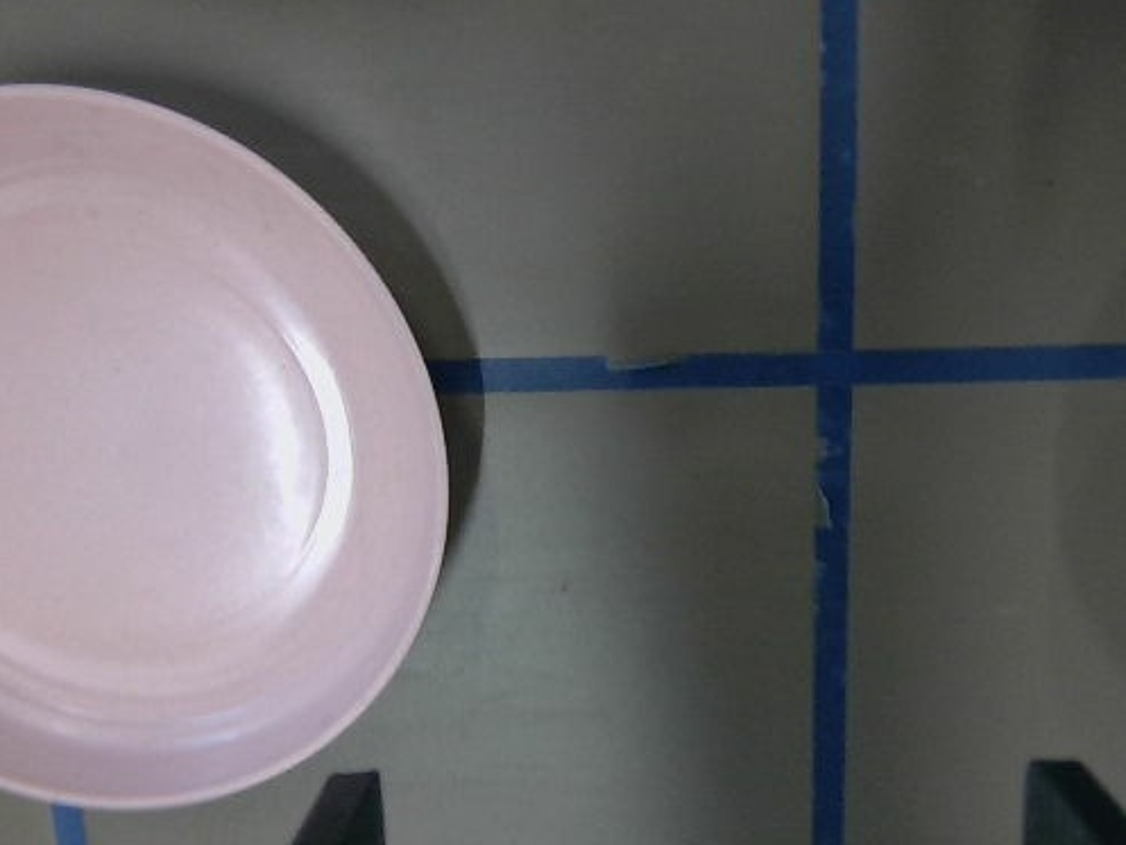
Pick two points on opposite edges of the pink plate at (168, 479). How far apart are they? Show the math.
Real span ≈ 19.5 cm
Opposite edges: (165, 112), (165, 805)
Apparent span = 805 - 112 = 693 px
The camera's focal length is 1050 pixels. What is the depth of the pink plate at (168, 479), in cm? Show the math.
Depth = focal length · real span / apparent span = 1050 · 19.5 / 693 = 29.5 cm
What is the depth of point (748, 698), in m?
0.32
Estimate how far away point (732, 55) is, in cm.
27.4
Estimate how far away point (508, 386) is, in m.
0.30
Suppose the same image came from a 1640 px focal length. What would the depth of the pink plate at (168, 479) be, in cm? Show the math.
Depth = focal length · real span / apparent span = 1640 · 19.5 / 693 = 46.1 cm
